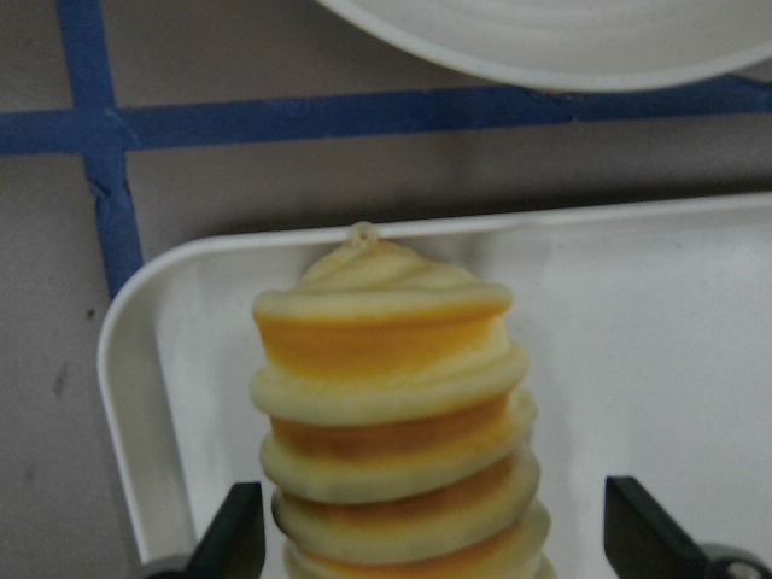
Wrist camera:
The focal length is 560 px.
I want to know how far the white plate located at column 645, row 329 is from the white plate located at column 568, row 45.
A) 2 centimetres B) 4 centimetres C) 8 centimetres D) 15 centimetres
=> C)
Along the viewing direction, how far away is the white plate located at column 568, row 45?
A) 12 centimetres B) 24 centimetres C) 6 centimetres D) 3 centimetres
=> A)
